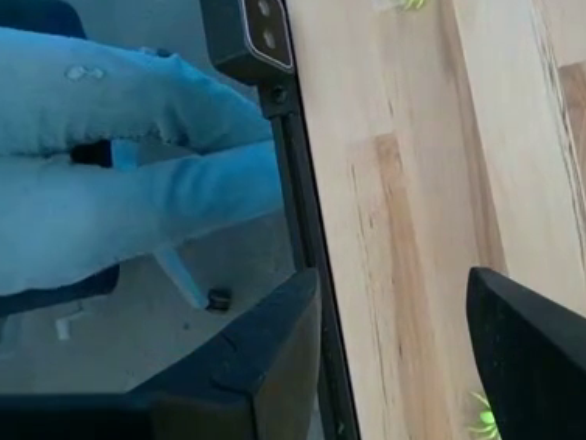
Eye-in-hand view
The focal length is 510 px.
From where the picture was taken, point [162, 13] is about 130.8 cm away.
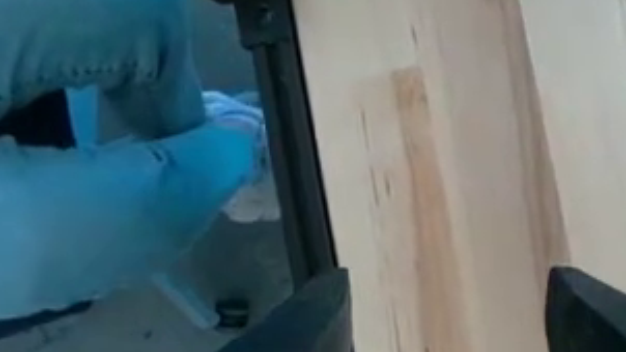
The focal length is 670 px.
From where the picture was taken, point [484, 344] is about 26.4 cm away.
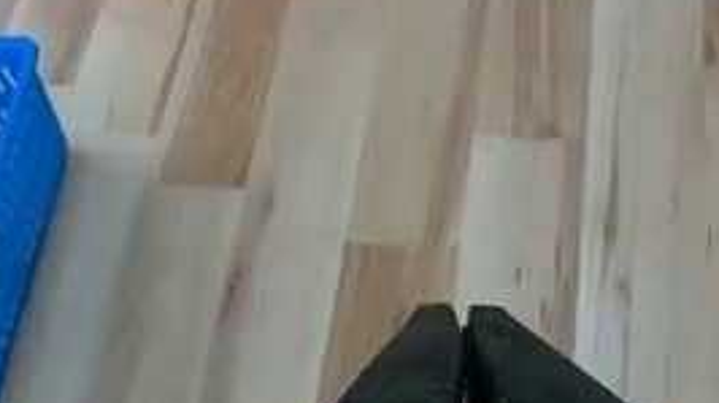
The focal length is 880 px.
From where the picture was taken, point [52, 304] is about 34.7 cm away.
